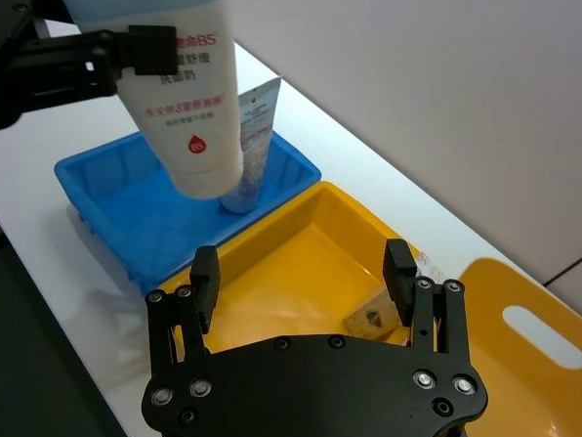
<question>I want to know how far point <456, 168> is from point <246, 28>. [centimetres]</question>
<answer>47.4 cm.</answer>
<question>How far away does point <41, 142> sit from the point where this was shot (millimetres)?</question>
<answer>492 mm.</answer>
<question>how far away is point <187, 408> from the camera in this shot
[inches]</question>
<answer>4.0 in.</answer>
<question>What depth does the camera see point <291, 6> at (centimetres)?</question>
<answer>62.6 cm.</answer>
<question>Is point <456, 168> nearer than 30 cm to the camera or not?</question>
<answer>No.</answer>
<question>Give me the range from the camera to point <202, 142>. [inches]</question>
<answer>7.3 in.</answer>
